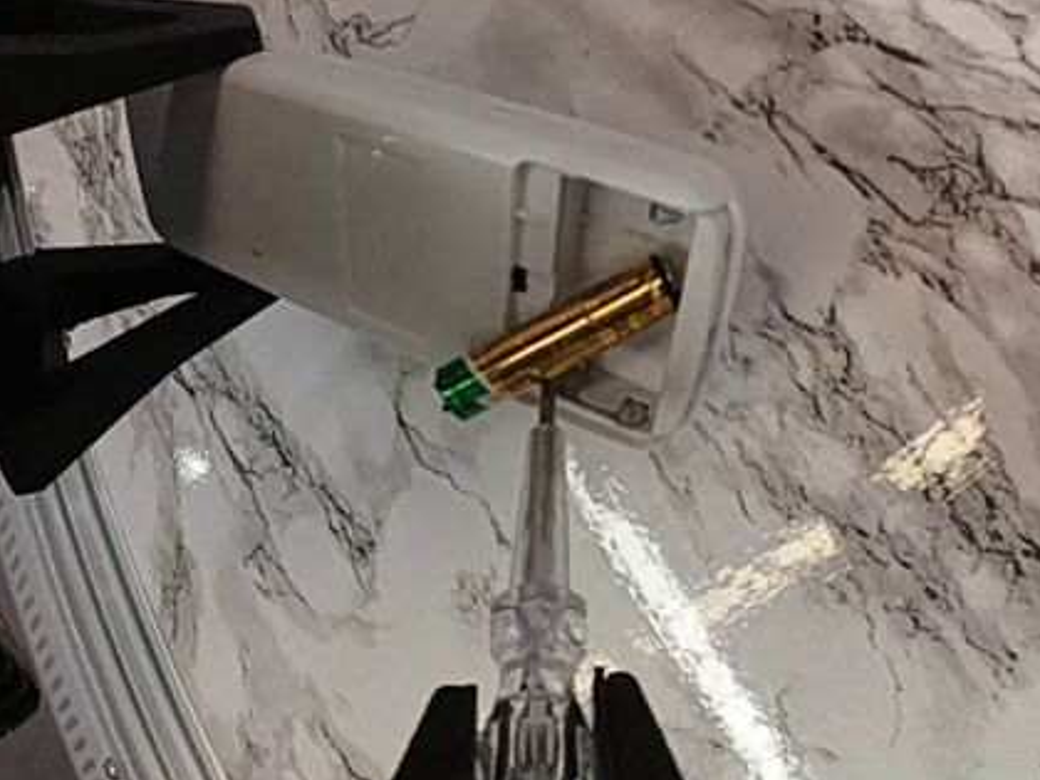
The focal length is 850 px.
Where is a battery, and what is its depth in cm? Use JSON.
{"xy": [583, 328], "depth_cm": 13.5}
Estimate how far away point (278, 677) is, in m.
0.250
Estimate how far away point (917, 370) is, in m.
0.157
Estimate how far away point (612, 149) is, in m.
0.128
